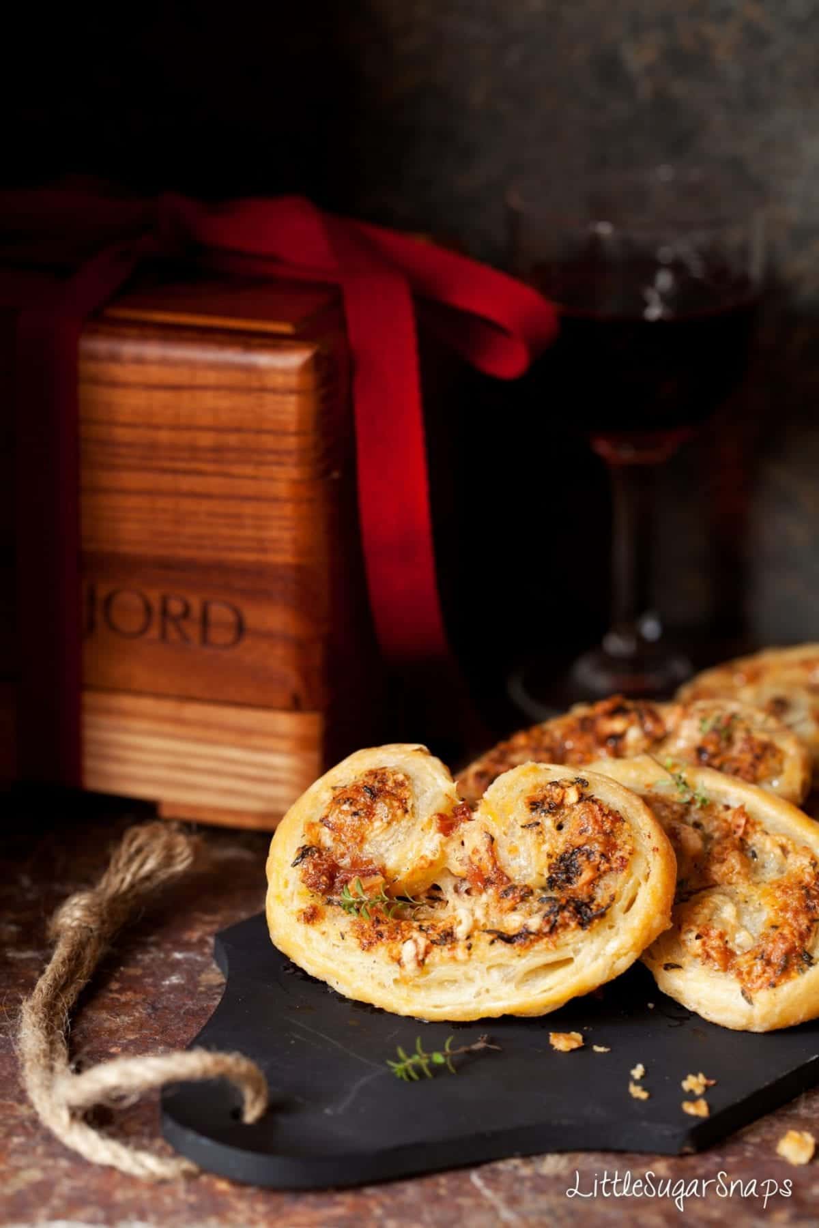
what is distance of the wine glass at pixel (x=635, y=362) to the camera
72.5 cm
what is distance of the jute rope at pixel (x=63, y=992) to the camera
61.3 cm
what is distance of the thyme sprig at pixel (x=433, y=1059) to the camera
58.0 cm
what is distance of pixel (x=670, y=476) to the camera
83.4 cm
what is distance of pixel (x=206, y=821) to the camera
70.3 cm
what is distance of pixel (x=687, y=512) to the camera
83.9 cm
